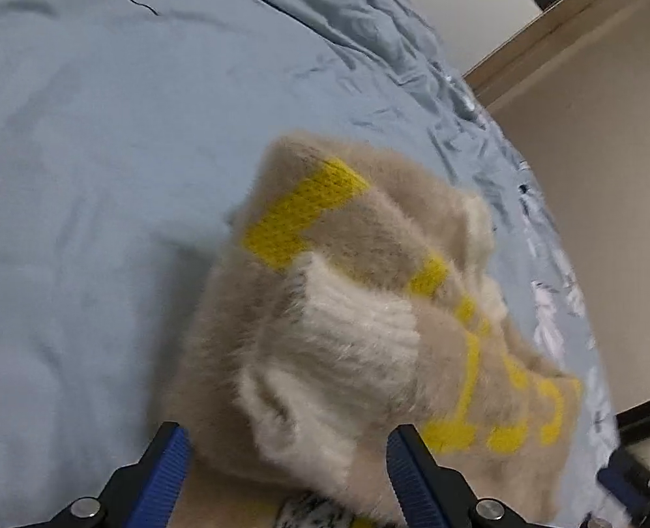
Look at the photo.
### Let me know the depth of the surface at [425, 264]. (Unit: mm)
166 millimetres from the camera.

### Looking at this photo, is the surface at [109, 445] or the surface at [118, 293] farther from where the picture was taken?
That's the surface at [118, 293].

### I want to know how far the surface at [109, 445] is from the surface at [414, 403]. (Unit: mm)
The distance is about 127 millimetres.

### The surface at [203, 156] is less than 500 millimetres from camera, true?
Yes.

